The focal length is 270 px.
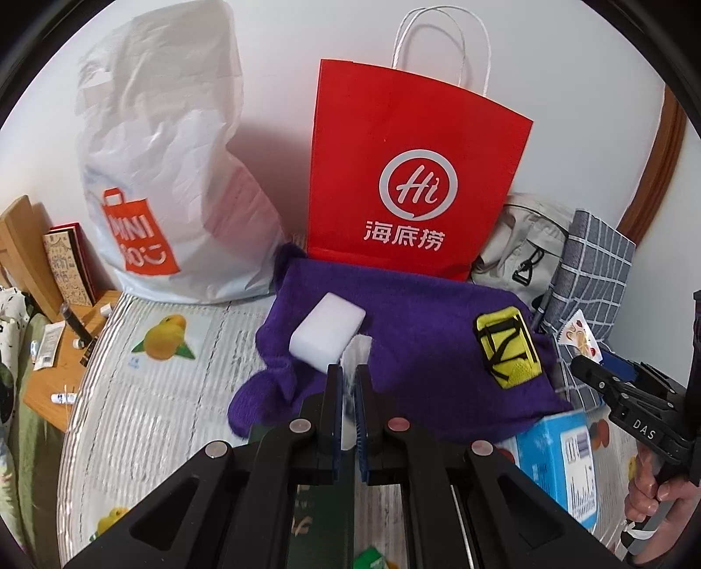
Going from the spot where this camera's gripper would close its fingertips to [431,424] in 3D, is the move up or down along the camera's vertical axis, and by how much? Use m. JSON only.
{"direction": "down", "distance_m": 0.090}

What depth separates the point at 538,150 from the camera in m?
0.306

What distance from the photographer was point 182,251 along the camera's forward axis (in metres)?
0.209

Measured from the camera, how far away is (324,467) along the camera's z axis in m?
0.061

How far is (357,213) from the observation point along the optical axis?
28.5 cm

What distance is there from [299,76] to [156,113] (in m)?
0.214

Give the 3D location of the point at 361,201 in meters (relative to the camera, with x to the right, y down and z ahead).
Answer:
(0.016, -0.110, 0.273)

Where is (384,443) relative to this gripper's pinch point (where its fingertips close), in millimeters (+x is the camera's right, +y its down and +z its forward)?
(11, 6, -60)

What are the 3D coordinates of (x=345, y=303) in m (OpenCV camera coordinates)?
(-0.001, -0.001, 0.296)

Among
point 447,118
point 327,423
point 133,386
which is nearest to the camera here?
point 327,423

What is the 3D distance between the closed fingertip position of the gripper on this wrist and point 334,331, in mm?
135

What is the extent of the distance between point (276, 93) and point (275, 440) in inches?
14.85

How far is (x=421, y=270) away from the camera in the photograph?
342 mm

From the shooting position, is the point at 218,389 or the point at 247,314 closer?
the point at 218,389

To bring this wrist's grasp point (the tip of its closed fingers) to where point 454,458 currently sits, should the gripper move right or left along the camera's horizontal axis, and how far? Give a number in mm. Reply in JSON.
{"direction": "right", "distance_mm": 31}

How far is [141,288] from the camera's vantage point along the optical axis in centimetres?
28.0

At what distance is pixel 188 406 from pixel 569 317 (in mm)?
512

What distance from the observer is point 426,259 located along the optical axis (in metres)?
0.329

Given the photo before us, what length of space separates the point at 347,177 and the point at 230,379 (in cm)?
24.0

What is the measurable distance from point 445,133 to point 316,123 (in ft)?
0.406

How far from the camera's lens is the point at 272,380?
222 millimetres

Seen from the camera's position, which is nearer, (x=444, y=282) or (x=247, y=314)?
(x=247, y=314)

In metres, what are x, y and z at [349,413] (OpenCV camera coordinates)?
(0.002, 0.058, 0.134)

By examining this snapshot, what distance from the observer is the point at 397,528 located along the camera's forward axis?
0.180 meters

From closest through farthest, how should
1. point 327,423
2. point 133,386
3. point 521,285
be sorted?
point 327,423 < point 133,386 < point 521,285

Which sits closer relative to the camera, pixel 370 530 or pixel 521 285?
pixel 370 530

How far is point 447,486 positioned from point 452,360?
27.8 centimetres
